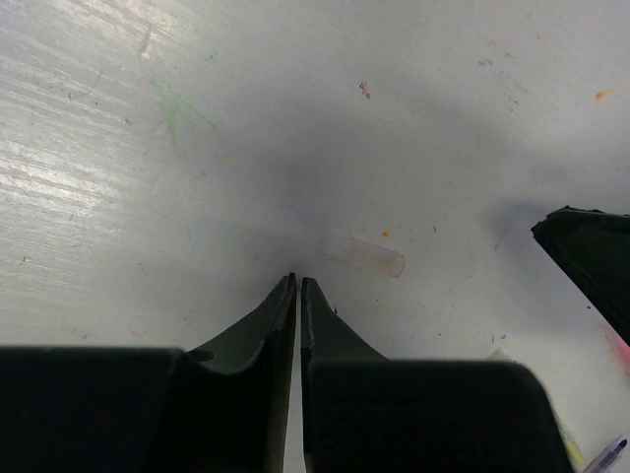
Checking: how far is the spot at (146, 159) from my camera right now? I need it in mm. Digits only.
122
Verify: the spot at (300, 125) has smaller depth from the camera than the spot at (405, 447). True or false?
False
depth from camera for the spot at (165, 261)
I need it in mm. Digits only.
136
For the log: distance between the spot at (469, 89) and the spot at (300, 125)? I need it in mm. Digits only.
66
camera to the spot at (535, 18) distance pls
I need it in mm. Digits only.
141
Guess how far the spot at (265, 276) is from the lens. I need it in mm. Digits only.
149
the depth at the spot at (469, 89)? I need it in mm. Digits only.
144
